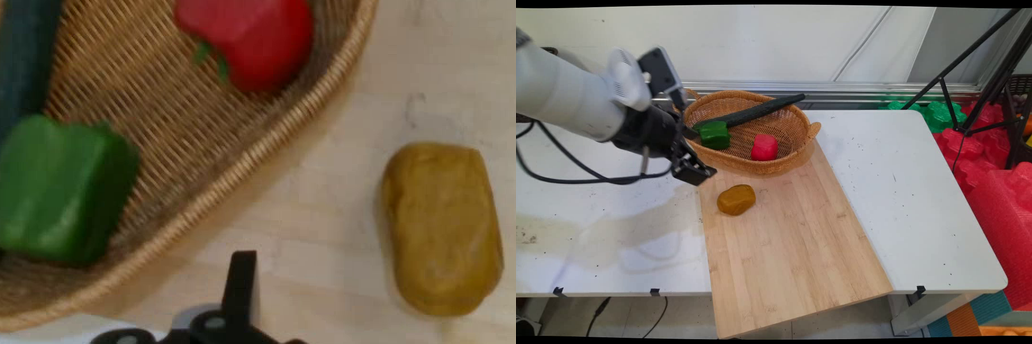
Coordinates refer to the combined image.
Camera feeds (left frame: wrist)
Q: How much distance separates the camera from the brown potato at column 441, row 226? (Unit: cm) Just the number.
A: 33.4
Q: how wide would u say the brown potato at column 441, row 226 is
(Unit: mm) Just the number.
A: 54
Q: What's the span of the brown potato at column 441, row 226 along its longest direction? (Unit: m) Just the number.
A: 0.090
